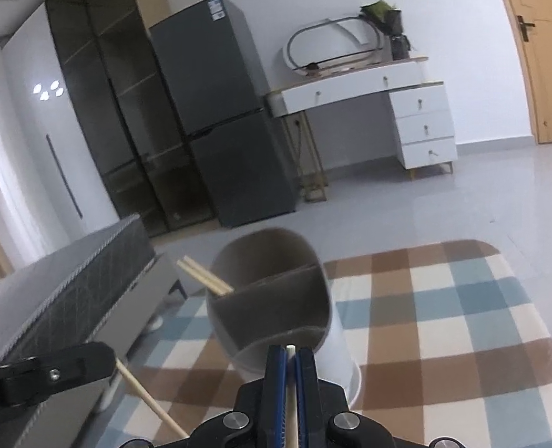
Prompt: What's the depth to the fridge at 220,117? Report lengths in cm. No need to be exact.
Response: 176 cm.

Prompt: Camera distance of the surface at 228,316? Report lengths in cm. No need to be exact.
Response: 29 cm.

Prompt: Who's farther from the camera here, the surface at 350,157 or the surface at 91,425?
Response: The surface at 350,157.

